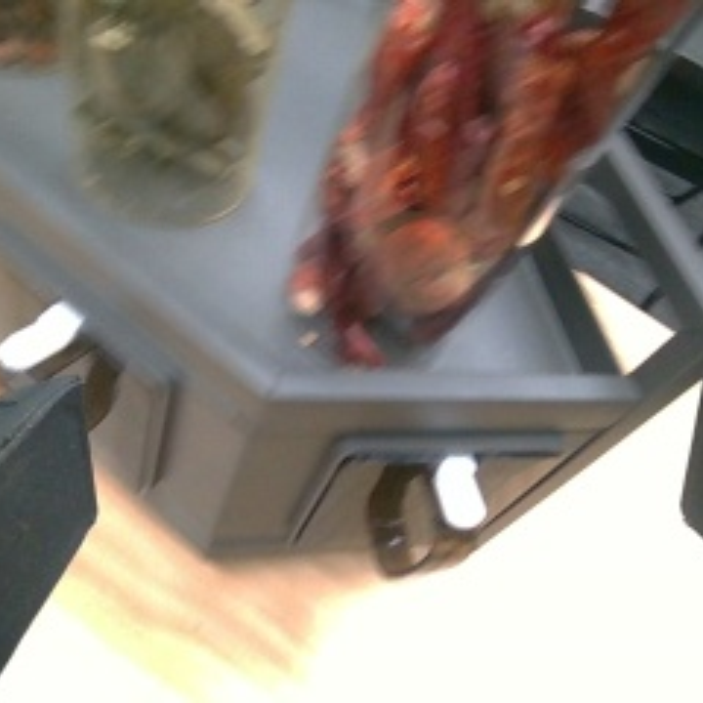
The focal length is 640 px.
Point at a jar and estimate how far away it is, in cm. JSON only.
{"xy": [171, 57], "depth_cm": 18.1}
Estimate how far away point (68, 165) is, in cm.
22.4
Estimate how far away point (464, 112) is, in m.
0.148
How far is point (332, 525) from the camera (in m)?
0.249
